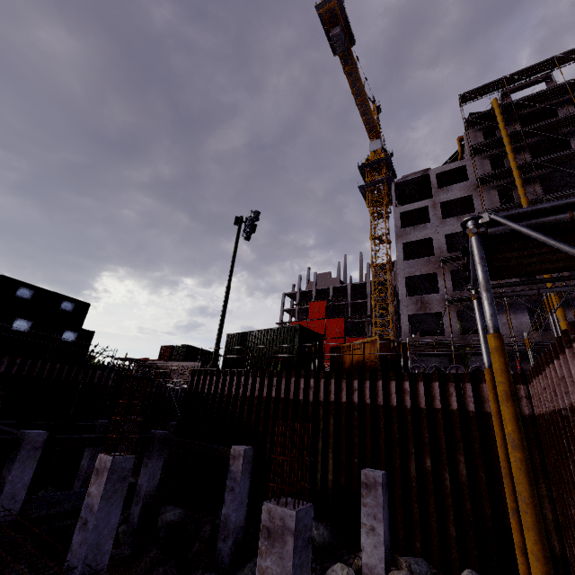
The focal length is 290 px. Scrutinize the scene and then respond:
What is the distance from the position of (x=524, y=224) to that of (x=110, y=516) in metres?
9.36

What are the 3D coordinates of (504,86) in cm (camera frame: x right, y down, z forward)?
(2341, -2166, 3102)

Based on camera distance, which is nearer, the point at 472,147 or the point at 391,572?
the point at 391,572

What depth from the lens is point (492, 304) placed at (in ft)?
7.05

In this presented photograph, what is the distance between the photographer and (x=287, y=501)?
4516 millimetres

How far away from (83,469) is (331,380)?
1378 cm

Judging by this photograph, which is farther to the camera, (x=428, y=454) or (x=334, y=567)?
(x=428, y=454)

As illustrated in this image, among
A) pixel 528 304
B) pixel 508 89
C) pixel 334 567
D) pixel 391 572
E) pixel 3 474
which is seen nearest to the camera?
pixel 391 572

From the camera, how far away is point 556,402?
6387mm

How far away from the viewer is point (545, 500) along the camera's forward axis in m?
8.04

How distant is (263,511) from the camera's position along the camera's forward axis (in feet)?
15.0

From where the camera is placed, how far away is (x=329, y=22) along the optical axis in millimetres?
39375

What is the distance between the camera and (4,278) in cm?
2034

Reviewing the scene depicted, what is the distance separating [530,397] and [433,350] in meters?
16.8

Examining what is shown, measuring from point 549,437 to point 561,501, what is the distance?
61.9 inches

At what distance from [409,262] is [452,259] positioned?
4.04 metres

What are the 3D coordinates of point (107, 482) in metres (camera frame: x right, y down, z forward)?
(-4.18, 4.51, 6.66)

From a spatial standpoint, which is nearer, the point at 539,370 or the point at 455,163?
the point at 539,370

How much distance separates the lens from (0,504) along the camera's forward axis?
860cm

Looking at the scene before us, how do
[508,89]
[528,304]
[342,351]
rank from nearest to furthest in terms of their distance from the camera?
[342,351], [528,304], [508,89]

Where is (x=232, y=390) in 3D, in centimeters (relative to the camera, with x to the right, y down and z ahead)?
(-291, 542, 1516)

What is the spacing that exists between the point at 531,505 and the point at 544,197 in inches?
1217

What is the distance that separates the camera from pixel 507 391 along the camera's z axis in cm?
190
